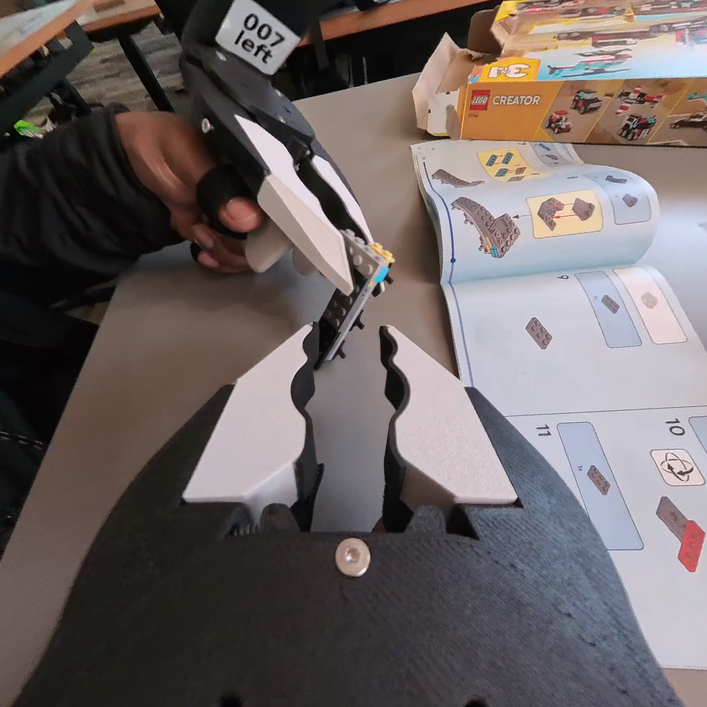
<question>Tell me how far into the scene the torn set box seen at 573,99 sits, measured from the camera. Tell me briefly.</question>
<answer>The torn set box seen at 573,99 is at a depth of 0.243 metres.</answer>
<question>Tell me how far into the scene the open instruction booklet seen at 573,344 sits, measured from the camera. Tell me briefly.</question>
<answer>The open instruction booklet seen at 573,344 is at a depth of 0.172 metres.</answer>
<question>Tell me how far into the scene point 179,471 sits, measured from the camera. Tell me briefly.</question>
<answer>Point 179,471 is at a depth of 0.067 metres.</answer>
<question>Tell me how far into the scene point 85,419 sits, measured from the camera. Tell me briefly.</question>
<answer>Point 85,419 is at a depth of 0.202 metres.</answer>
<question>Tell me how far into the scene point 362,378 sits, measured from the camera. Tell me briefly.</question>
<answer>Point 362,378 is at a depth of 0.187 metres.</answer>
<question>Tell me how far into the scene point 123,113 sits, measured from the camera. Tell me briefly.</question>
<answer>Point 123,113 is at a depth of 0.187 metres.</answer>
